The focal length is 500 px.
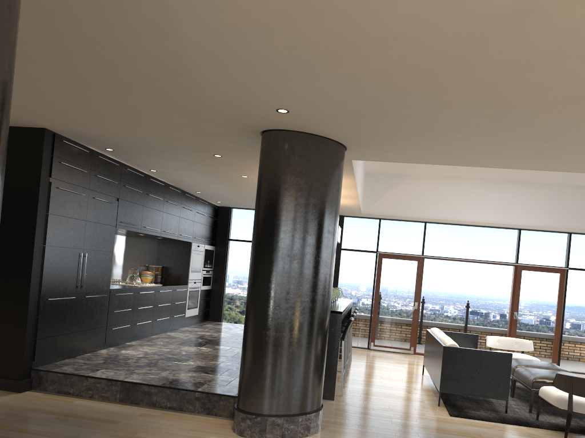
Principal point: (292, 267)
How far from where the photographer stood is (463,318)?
11966 millimetres

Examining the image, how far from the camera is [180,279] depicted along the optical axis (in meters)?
9.58

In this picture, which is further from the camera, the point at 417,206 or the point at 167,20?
the point at 417,206

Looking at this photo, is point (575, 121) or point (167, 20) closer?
point (167, 20)

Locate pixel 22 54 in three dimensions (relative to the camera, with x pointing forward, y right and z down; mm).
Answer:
(3237, -1733, -1368)

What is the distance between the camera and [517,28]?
2351mm

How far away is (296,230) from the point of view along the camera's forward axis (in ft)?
14.6

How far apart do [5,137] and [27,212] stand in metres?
4.63

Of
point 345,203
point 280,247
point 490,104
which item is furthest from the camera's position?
point 345,203

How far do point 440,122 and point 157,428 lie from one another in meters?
3.50

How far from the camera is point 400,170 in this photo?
969cm

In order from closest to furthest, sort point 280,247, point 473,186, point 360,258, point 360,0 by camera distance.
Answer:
point 360,0 < point 280,247 < point 473,186 < point 360,258

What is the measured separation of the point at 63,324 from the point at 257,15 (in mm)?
4526

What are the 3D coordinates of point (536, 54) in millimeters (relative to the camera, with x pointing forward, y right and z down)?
(2588, 1253, -1094)

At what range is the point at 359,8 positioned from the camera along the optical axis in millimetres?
2304

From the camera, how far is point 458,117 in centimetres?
369

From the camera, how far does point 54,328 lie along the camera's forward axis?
560 centimetres

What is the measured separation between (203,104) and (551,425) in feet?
16.7

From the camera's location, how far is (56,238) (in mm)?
5495

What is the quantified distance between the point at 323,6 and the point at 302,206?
226cm

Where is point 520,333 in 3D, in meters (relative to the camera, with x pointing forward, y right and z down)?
(9.96, 4.51, 1.32)

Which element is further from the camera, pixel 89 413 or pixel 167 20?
pixel 89 413

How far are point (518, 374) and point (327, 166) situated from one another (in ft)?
13.9
